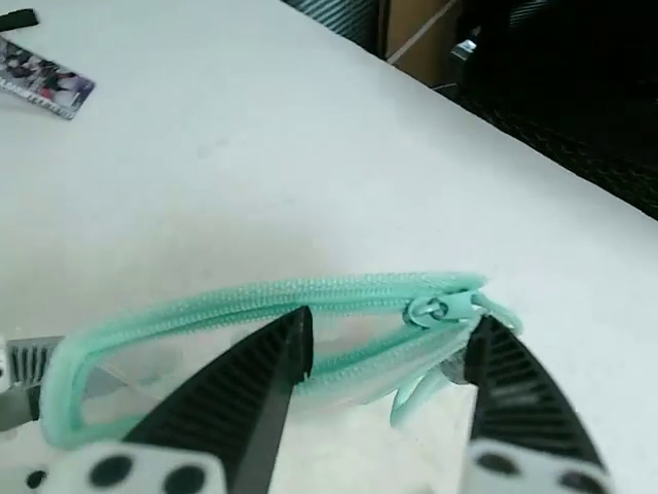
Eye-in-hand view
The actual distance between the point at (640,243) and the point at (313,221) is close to 0.291 m.
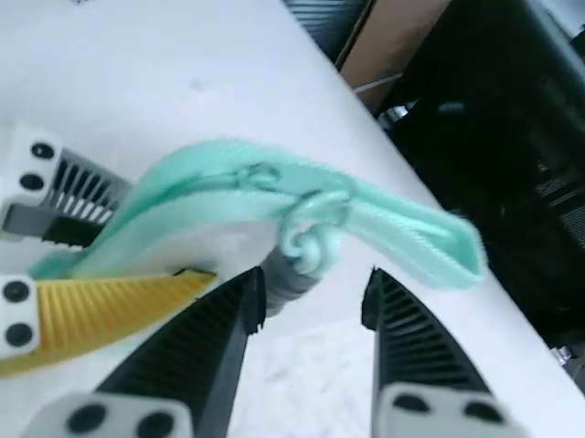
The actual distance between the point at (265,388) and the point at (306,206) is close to 0.220 m.
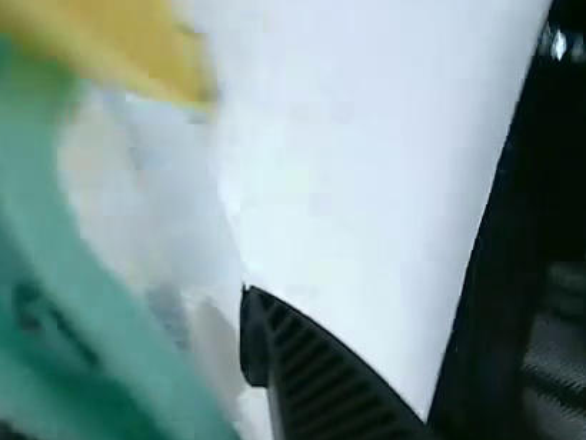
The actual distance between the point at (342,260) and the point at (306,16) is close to 0.141 m.
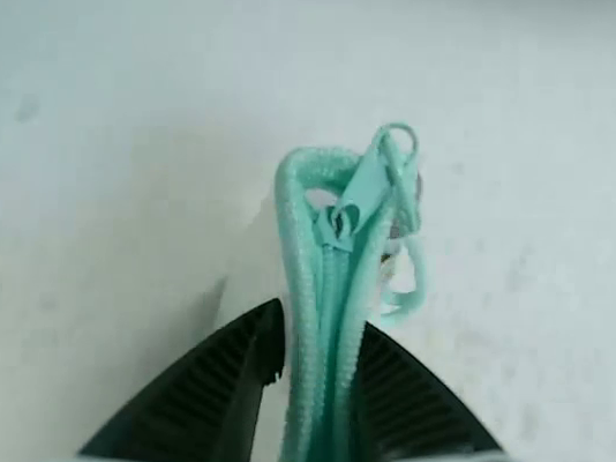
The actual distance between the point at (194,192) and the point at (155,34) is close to 0.127 m.
